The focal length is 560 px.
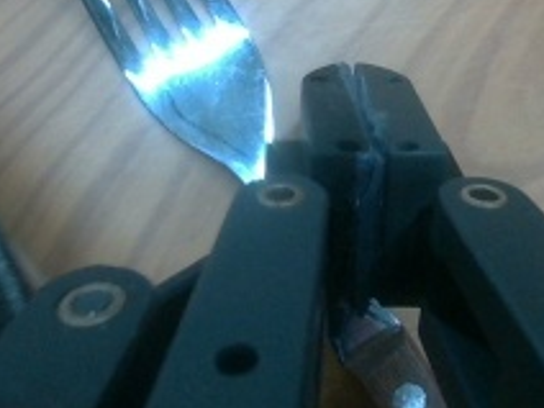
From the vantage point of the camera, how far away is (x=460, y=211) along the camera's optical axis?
0.07 meters

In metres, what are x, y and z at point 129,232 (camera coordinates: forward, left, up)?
(0.105, 0.026, -0.005)

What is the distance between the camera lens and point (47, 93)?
4.10 inches

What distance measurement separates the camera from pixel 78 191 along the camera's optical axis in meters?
0.10

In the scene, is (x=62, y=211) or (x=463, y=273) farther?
(x=62, y=211)

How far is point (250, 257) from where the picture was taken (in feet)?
0.22

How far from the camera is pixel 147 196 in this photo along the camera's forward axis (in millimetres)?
105

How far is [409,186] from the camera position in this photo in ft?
0.27

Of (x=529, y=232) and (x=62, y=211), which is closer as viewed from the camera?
(x=529, y=232)

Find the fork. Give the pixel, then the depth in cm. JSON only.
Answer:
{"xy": [193, 68], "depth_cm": 10.5}

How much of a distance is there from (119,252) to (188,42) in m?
0.04

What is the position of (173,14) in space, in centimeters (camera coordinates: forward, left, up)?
(10.5, 1.9, 3.6)

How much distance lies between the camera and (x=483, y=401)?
0.07 meters

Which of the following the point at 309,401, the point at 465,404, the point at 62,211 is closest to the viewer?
the point at 309,401

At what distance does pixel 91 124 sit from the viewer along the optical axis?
0.343 ft

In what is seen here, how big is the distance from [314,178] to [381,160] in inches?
0.41

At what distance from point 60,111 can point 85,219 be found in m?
0.02

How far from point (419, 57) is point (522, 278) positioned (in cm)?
6.0
